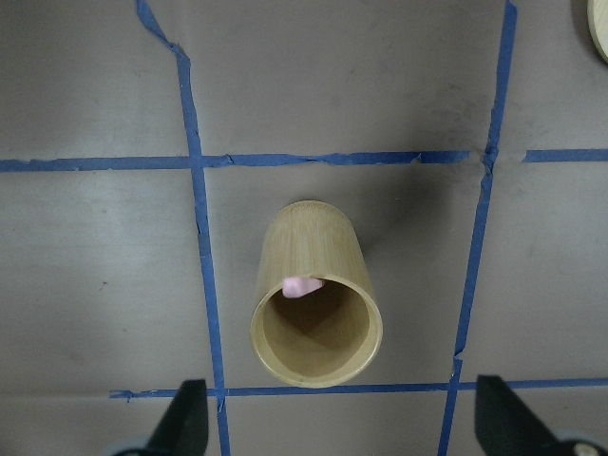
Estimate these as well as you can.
In this photo, does the surface at 87,301 lie less than 290 mm from the point the shot was taken from?
A) No B) Yes
-> A
I'd like the distance from the camera to the surface at 111,355.
A) 1608 mm B) 827 mm C) 425 mm
-> C
What's the distance from my viewpoint to the surface at 40,282?
A) 1751 mm B) 392 mm C) 828 mm D) 185 mm
-> B
Does the surface at 309,272 appear deeper in the image than the surface at 202,319?
A) Yes B) No
-> B
For the surface at 94,409 and the surface at 229,98, whose distance to the camera is larger?
A) the surface at 229,98 B) the surface at 94,409
-> B
